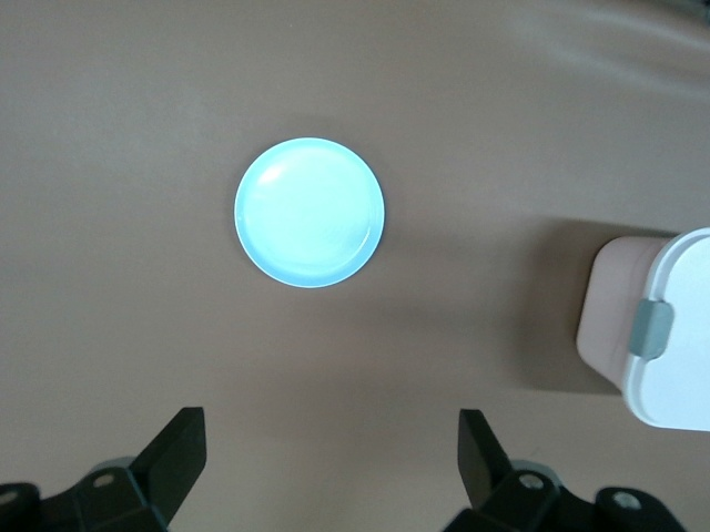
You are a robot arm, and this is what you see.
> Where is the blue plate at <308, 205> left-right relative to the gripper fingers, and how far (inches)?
2.1 inches left
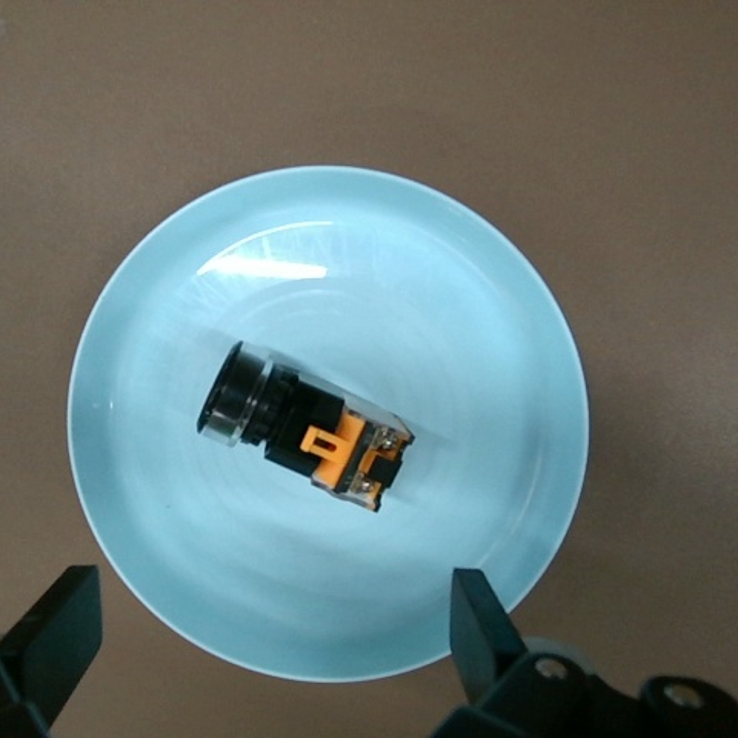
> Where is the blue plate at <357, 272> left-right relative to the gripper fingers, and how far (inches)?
1.1 inches right
